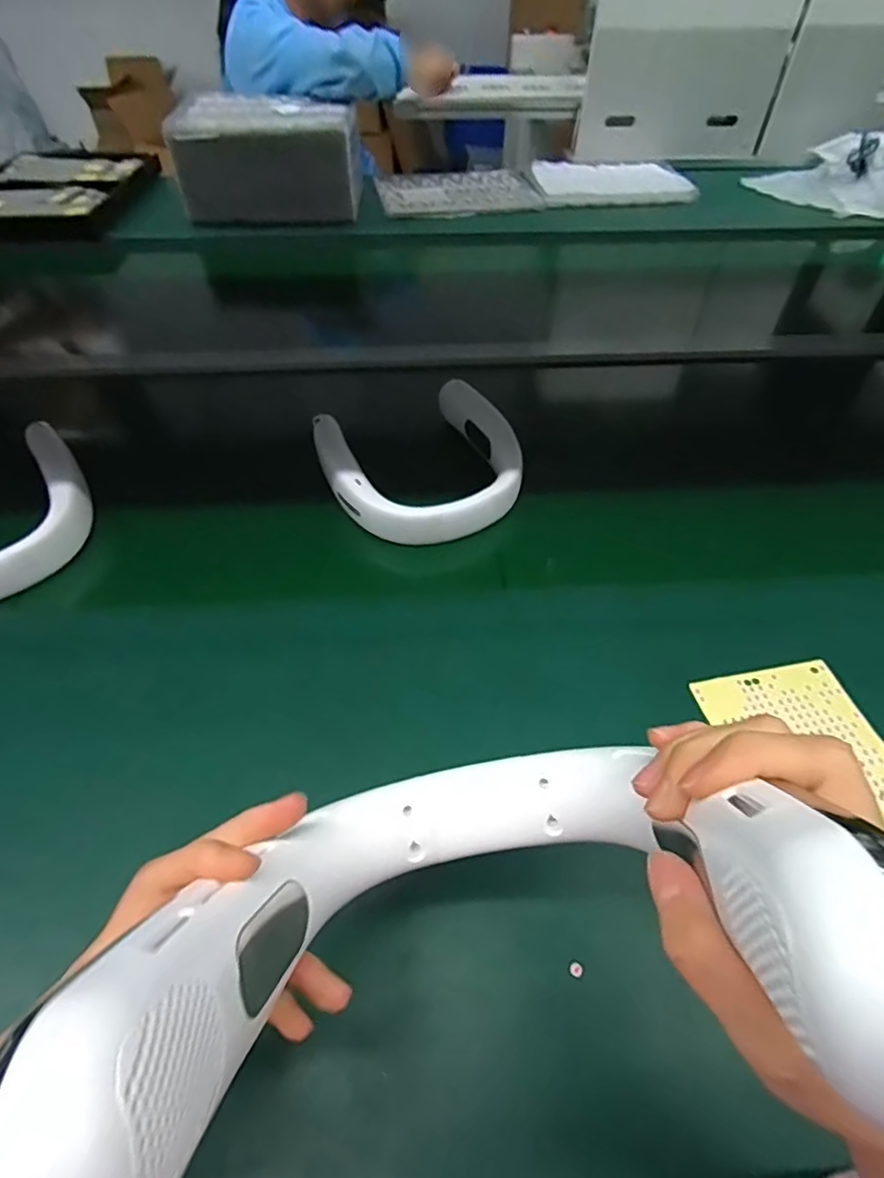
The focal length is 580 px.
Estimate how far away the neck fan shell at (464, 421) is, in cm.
59.2
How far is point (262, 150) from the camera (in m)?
1.059
